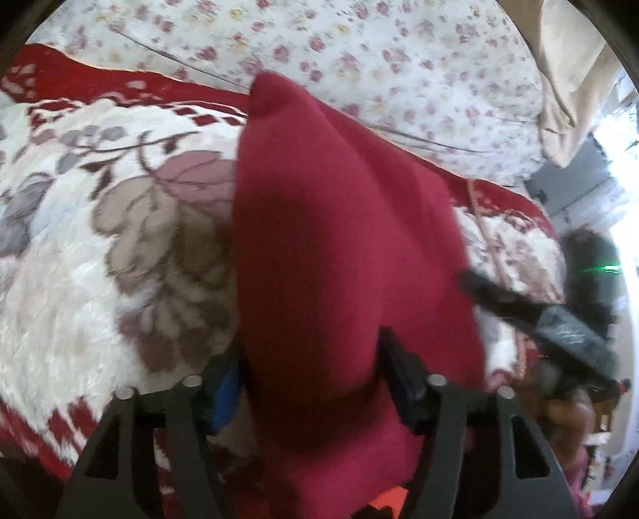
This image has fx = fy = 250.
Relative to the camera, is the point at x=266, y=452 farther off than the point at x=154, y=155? no
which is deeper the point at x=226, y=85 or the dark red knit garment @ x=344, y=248 the point at x=226, y=85
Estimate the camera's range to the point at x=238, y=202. 4.1 inches
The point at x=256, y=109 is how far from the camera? 4.6 inches
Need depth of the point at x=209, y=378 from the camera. 3.0 inches
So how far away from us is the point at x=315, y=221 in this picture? 3.9 inches
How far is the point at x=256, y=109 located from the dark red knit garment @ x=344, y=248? 3.8 inches
